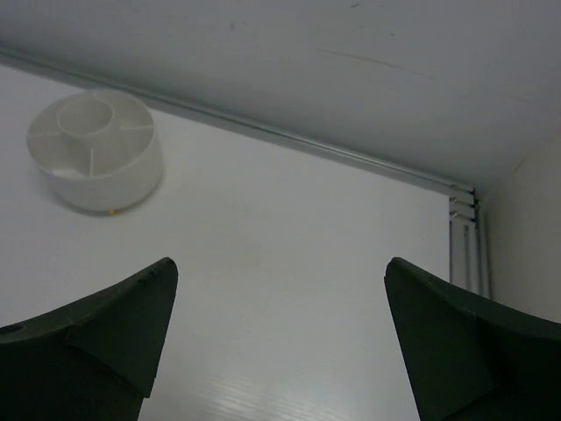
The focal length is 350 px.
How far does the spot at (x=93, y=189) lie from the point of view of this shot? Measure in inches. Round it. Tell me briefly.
The distance from the camera to the spot at (x=93, y=189) is 16 in.
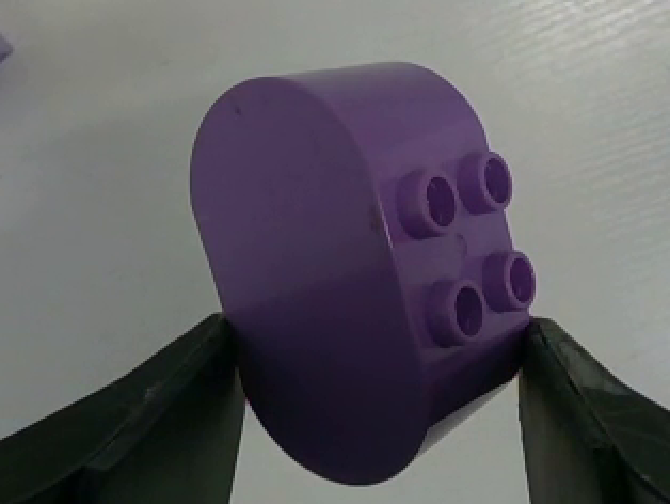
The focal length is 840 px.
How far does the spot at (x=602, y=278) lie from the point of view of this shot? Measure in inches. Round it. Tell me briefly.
The distance from the camera to the spot at (x=602, y=278) is 12 in.
